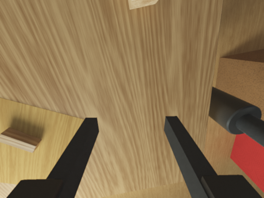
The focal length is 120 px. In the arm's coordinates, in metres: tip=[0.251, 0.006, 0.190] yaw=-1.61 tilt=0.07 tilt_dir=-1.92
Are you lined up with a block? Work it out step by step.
Block: pixel (19, 139)
Spot straight below the gripper: (127, 87)
Error right in the image ≈ -0.248 m
Error up in the image ≈ -0.106 m
Image right, in the arm's axes = (cos(yaw), sin(yaw)) = (cos(-1.61), sin(-1.61)) = (-0.039, -0.999)
Image up, in the arm's axes = (-sin(yaw), cos(yaw)) = (0.999, -0.039)
Move = error right · image right + error up · image up = -0.248 · (-0.039, -0.999) + (-0.106) · (0.999, -0.039) = (-0.096, 0.252) m
Goal = tip + move = (0.251, 0.006) + (-0.096, 0.252) = (0.155, 0.258) m
Distance to move = √((-0.096)² + 0.252²) = 0.270 m
Lined up (within 0.02 m)? 0.270 ≥ 0.02, so no
